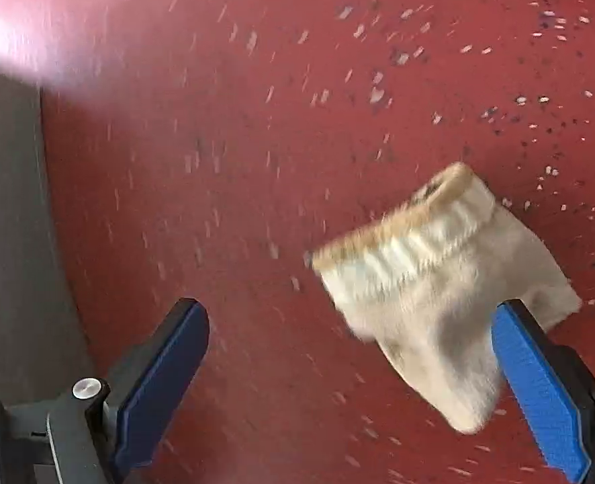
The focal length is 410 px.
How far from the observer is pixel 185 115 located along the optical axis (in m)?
0.139

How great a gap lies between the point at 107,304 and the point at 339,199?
9.8 centimetres

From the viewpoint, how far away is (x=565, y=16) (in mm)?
110

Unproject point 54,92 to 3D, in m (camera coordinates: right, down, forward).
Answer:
(-0.111, -0.062, 0.153)

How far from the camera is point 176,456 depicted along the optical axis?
0.485 feet

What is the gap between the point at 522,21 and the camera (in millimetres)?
113

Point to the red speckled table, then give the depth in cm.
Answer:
(279, 35), 13.1 cm

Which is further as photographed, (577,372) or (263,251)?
(263,251)

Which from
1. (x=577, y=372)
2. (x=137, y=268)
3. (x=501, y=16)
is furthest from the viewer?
(x=137, y=268)

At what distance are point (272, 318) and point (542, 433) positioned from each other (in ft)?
0.293

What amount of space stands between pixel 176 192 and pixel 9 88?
0.395 feet

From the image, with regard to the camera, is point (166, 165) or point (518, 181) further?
point (166, 165)

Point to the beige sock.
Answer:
[440, 297]

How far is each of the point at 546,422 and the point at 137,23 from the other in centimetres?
18.7

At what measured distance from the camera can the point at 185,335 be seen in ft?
0.335

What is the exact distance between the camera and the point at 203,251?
0.459 feet

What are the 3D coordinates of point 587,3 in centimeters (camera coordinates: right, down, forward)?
(10.7, -8.7, 10.7)

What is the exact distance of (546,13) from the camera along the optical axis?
0.365 feet

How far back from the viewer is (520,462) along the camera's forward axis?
121 mm
